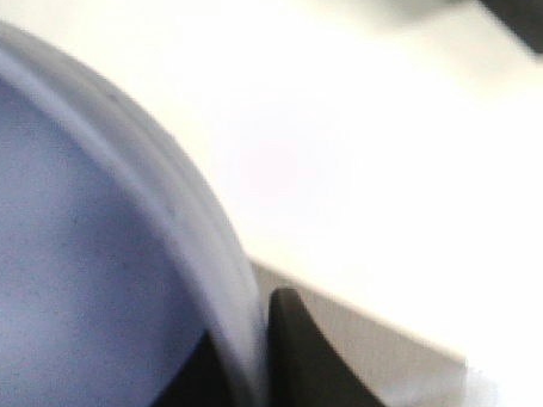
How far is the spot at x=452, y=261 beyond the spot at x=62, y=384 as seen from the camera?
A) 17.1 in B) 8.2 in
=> A)
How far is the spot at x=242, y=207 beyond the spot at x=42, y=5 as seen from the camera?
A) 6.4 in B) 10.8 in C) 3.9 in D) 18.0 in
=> A)
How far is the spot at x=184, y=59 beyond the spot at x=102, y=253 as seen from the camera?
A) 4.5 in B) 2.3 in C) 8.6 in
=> C)
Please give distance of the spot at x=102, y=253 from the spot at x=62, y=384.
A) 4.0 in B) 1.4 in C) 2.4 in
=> B)
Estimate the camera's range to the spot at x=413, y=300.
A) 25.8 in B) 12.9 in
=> A)
